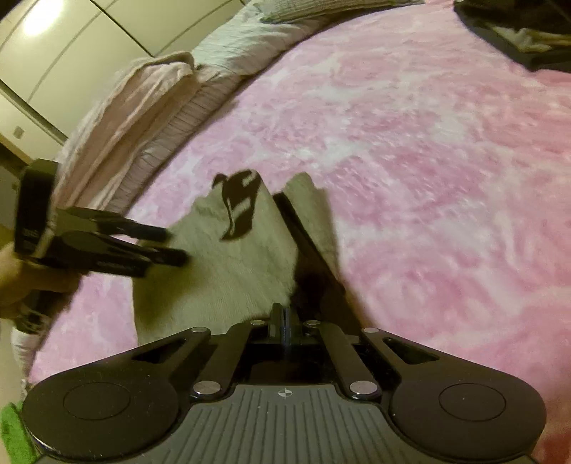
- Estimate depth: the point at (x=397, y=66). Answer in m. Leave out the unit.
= 0.294
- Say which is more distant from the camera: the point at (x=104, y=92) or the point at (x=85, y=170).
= point at (x=85, y=170)
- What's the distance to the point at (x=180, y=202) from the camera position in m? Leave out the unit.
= 0.433
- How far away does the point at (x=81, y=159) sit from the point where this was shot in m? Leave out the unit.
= 0.471
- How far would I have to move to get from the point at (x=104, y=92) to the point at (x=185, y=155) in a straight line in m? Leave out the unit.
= 0.258
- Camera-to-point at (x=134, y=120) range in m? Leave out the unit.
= 0.470
